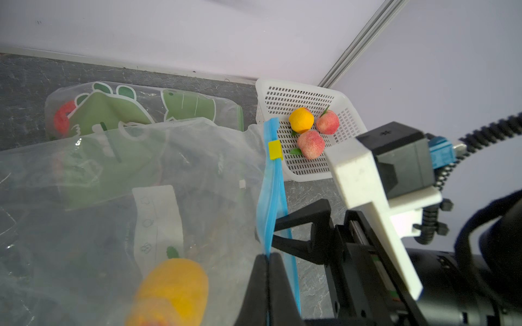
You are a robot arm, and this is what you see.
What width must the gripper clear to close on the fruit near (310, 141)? 6.2 centimetres
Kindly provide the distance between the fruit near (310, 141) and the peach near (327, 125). 12.7 centimetres
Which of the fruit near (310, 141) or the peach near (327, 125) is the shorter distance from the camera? the fruit
